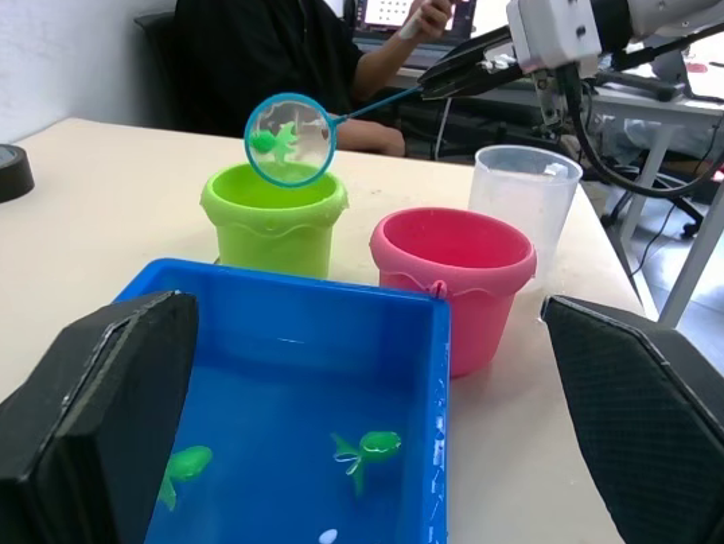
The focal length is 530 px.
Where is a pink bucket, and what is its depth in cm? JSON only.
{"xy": [473, 274], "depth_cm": 31.6}
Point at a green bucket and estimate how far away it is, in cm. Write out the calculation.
Position in the image: (272, 226)
Edge pixels: (203, 209), (331, 227)
Span in pixels = √((331 − 203)² + (227 − 209)²) = 129 px
Physical span ≈ 9.4 cm
Depth = focal length × physical span ÷ span in pixels = 530 × 9.4 ÷ 129 = 38.6 cm
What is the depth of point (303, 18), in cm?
106.1
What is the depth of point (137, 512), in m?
0.07
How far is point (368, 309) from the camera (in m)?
0.32
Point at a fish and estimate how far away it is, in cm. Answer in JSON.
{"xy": [377, 447], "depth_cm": 28.1}
